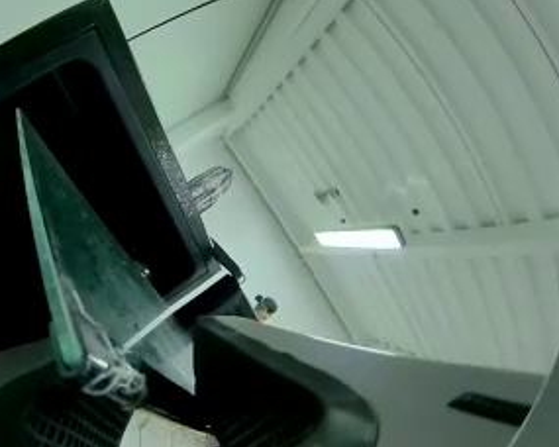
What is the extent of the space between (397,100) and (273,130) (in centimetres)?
158.7

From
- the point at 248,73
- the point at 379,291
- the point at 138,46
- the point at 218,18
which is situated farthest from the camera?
the point at 379,291

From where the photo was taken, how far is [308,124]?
284.9 cm

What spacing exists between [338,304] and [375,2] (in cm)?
379.6

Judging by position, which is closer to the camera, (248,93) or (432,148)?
(432,148)

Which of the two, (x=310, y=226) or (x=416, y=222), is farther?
(x=310, y=226)

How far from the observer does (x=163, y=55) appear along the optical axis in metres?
1.37

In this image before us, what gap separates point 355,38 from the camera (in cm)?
188.3

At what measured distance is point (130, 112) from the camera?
210 millimetres

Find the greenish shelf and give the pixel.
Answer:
[69,248]

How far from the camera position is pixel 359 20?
176.9 centimetres

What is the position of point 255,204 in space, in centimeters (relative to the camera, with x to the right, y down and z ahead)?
(-30.7, -24.8, 407.2)

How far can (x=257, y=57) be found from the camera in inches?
87.88

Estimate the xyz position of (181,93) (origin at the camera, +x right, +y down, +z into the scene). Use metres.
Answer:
(-0.703, -1.008, 2.046)

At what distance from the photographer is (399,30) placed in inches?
65.01

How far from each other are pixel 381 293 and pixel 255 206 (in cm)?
187.1

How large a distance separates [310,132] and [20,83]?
2.93 m

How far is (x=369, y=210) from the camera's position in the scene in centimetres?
299.5
